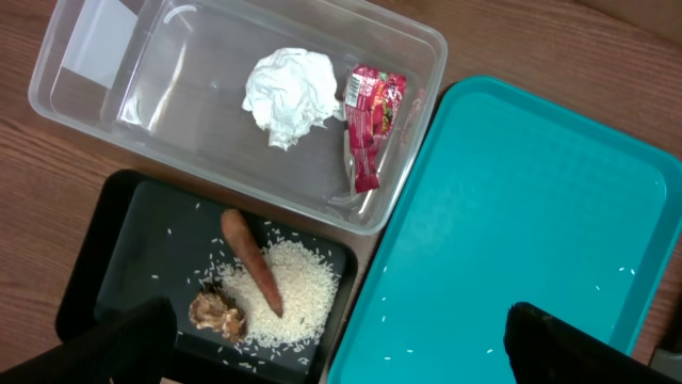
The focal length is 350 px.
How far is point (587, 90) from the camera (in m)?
0.40
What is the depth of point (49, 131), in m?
0.38
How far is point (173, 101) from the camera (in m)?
0.38
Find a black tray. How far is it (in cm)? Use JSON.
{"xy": [131, 251], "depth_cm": 38.1}
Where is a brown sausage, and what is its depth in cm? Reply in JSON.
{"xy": [238, 235], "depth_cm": 35.9}
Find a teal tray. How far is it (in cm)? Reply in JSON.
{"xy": [536, 219], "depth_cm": 39.7}
